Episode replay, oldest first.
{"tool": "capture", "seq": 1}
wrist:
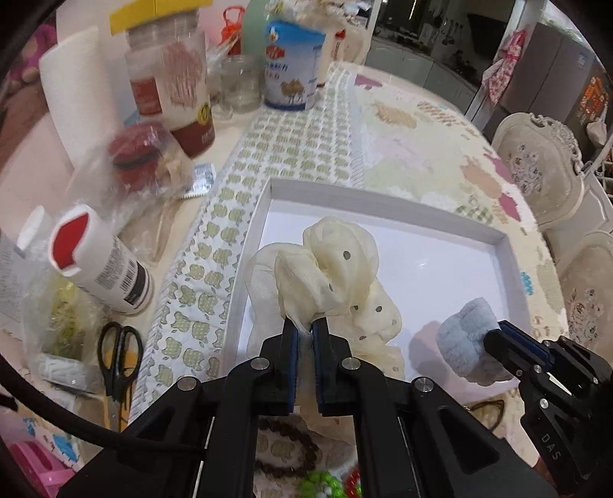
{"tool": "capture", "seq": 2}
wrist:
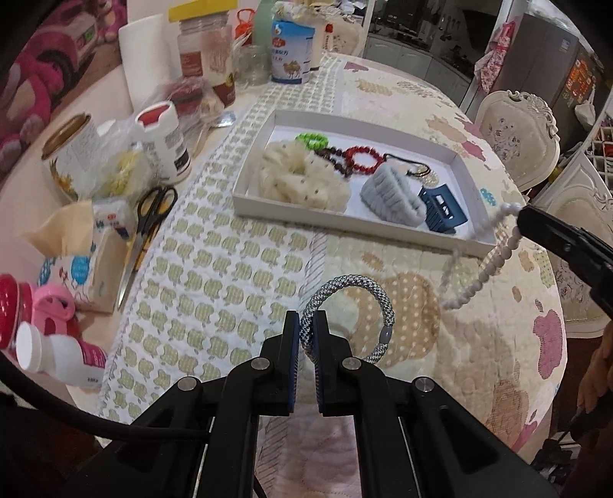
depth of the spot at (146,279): 207 millimetres.
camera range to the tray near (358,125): 337 millimetres.
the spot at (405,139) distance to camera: 341 millimetres.
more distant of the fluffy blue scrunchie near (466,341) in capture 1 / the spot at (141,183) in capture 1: The spot at (141,183) in capture 1.
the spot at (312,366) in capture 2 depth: 190 millimetres.
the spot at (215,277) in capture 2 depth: 219 millimetres.
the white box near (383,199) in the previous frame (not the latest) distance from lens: 244 millimetres.
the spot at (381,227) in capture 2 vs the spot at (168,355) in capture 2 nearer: The spot at (168,355) in capture 2.
